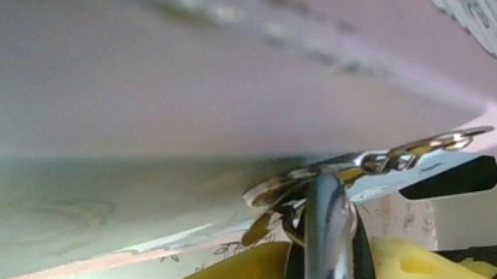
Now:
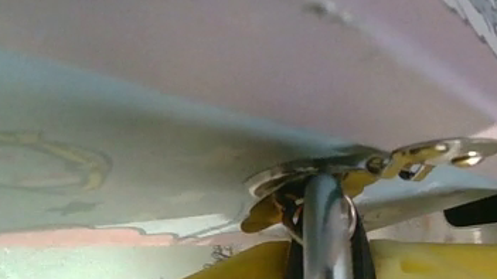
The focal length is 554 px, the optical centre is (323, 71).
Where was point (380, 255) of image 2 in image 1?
on the gripper
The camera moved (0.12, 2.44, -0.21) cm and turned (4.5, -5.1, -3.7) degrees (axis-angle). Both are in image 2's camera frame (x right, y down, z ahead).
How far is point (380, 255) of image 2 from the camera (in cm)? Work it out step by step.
In image 1: it moves with the camera, so can't triangulate
Depth ≈ 8.4 cm
